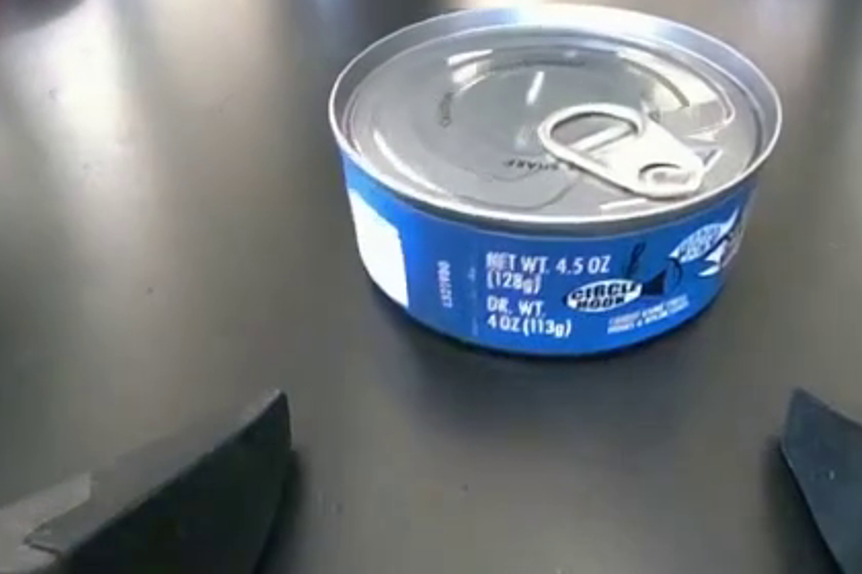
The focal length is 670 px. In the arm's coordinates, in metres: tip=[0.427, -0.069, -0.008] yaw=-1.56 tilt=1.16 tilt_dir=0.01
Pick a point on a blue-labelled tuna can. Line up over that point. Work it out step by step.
Blue-labelled tuna can: pixel (553, 185)
Spot straight below the gripper: (541, 438)
Offset right in the image ≈ 0.002 m
Offset up in the image ≈ 0.029 m
Image right, in the arm's axes = (cos(yaw), sin(yaw)) = (cos(-1.56), sin(-1.56)) = (0.011, -1.000)
Image up, in the arm's axes = (-sin(yaw), cos(yaw)) = (1.000, 0.011)
Move = offset right × image right + offset up × image up = 0.002 × (0.011, -1.000) + 0.029 × (1.000, 0.011) = (0.029, -0.002) m
Goal = tip + move = (0.427, -0.069) + (0.029, -0.002) = (0.456, -0.071) m
Length of the move = √(0.029² + (-0.002)²) = 0.029 m
Lined up to begin with (within 0.02 m)? 0.029 ≥ 0.02, so no
